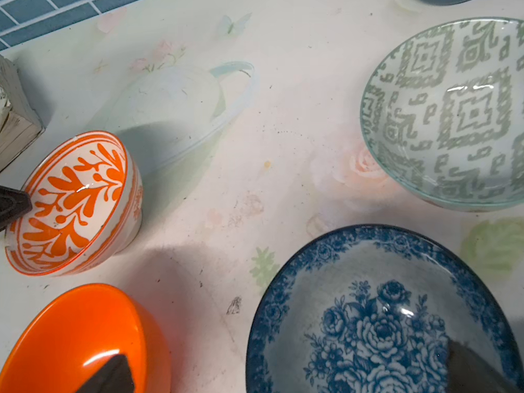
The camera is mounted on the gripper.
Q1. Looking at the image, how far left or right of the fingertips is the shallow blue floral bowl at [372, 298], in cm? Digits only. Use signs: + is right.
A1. 5.1

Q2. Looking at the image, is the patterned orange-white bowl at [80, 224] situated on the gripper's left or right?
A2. left

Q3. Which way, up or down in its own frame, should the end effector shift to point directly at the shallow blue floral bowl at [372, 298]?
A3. down

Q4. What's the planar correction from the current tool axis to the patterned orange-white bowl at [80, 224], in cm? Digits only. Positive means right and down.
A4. -17.2, 8.7

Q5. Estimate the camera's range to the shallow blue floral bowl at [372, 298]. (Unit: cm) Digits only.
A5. 20.4

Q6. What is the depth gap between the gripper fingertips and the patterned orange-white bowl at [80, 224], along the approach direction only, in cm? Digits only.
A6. 18.0

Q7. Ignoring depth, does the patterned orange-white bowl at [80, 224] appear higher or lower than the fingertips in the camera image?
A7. higher

